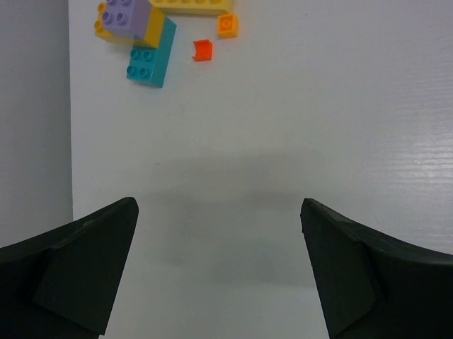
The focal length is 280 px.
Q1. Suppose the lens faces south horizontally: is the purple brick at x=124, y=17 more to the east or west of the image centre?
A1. east

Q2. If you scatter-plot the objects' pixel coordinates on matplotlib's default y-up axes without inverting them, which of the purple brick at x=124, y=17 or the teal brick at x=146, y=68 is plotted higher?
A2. the teal brick

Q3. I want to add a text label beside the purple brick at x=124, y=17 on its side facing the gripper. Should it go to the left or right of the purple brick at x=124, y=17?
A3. right

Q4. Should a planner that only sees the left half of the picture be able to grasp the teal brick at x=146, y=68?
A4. yes

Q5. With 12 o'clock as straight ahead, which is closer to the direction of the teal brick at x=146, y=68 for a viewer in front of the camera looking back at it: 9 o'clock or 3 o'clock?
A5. 3 o'clock

